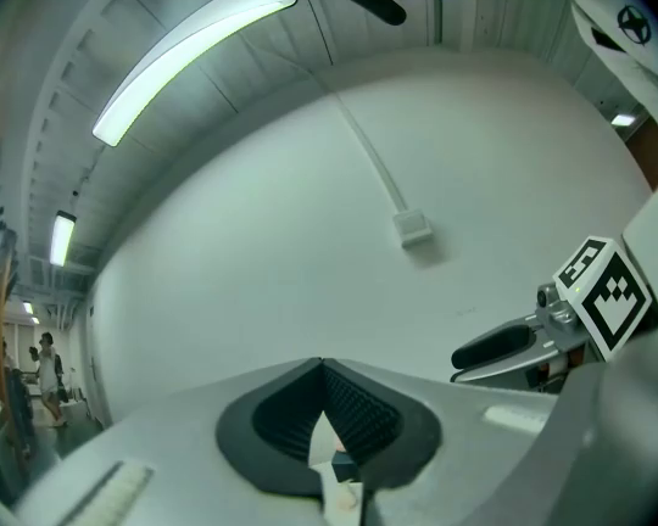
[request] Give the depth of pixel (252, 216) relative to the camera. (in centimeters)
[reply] Its depth is about 67.3cm.
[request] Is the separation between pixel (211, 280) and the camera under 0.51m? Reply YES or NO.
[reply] NO.
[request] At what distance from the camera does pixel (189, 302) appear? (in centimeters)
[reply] The camera is 68.2cm from pixel (189, 302).
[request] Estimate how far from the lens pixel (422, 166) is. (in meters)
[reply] Maybe 0.529m.
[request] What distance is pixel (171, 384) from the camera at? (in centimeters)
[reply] That's 62.5cm.
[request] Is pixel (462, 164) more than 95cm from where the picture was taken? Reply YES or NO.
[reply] NO.
